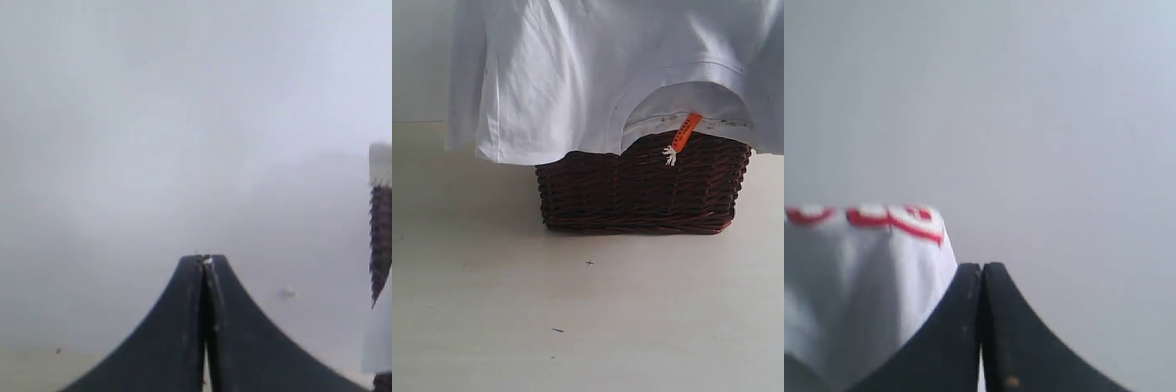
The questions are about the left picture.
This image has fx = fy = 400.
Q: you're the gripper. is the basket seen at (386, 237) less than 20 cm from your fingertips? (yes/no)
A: no
